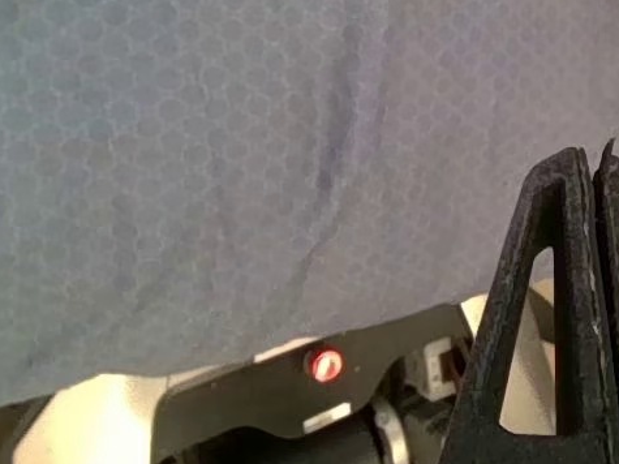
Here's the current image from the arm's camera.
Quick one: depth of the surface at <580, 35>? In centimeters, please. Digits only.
31.7
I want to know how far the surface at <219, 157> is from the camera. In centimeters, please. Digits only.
26.4
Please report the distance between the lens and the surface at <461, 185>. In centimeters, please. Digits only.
31.8
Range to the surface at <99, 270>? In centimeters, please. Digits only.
26.4
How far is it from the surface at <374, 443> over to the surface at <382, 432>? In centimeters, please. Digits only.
1.3
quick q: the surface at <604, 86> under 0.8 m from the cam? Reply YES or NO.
YES
